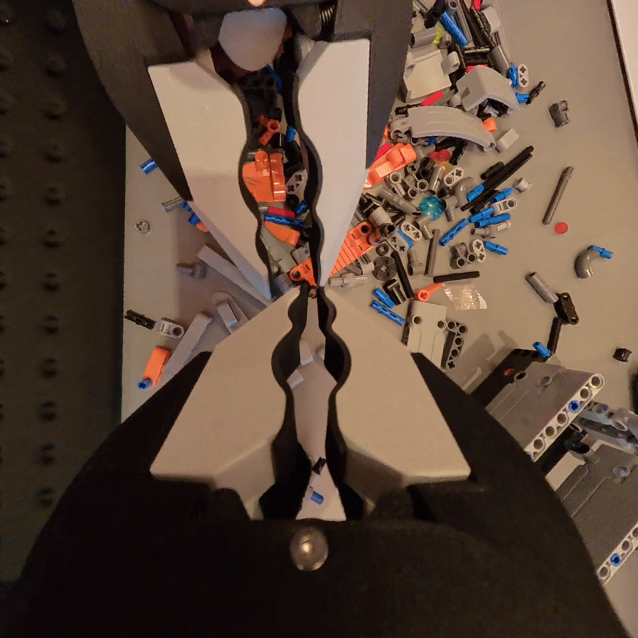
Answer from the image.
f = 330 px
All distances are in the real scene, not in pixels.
The distance of the spot at pixel [297, 59] from the spot at pixel [128, 331] is about 159 mm.
From where the picture was taken, the spot at pixel [614, 537] is about 158 mm away.
The estimated depth of the spot at pixel [297, 292] from the camera is 123 mm.
In camera coordinates, the spot at pixel [128, 331] has a depth of 187 mm.
